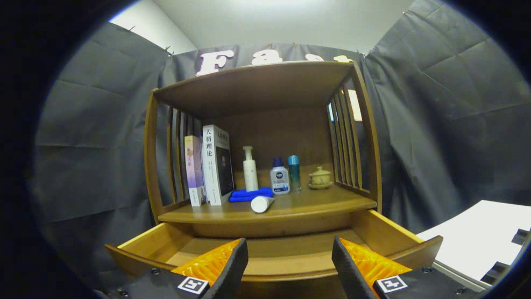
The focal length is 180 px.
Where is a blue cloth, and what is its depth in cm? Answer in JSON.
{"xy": [241, 195], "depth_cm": 51.5}
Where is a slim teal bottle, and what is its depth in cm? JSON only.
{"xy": [294, 165], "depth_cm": 59.0}
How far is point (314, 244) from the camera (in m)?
0.40
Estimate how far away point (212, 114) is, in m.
0.61
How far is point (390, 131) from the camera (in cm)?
105.3
